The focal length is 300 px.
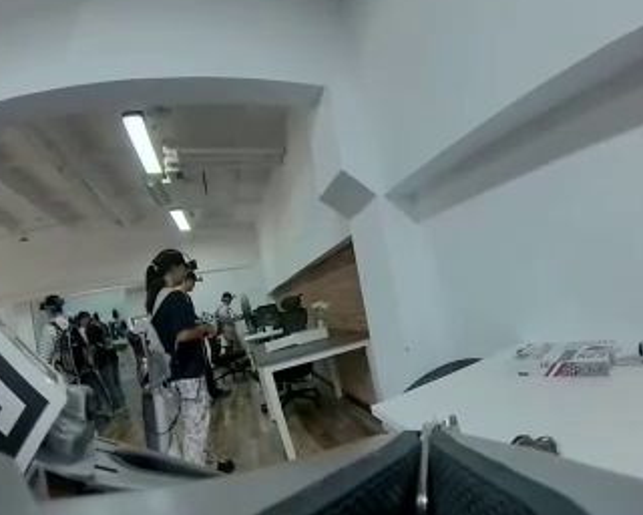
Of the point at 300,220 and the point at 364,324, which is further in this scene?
the point at 300,220

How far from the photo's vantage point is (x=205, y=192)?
5.024m

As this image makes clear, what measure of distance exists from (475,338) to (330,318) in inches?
76.87

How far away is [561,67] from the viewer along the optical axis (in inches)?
19.94

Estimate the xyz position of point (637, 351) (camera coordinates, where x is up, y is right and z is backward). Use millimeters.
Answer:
(-206, 691, -410)

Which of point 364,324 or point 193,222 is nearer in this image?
point 364,324

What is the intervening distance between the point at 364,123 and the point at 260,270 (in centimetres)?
482.7

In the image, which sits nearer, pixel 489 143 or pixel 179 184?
pixel 489 143

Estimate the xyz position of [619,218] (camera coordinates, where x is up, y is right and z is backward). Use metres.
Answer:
(0.122, 0.731, -0.516)

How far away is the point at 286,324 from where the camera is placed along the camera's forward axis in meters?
3.461

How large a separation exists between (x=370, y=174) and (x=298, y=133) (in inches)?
74.29

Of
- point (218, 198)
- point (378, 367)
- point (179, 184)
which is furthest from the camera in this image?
point (218, 198)

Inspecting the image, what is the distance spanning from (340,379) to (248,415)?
3.563 feet

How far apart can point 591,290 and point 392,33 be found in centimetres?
134.1

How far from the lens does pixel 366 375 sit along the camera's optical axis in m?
2.343

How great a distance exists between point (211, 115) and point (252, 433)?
3.254 metres

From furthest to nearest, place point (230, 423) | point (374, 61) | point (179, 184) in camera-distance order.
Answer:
1. point (179, 184)
2. point (230, 423)
3. point (374, 61)

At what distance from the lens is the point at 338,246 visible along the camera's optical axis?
2.320 meters

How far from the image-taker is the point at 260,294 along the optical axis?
232.73 inches

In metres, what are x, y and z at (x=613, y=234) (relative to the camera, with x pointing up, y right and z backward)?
(0.080, 0.732, -0.537)

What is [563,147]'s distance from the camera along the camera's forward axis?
2.164ft

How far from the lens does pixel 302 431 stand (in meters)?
2.392

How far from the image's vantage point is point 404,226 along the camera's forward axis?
1413 mm
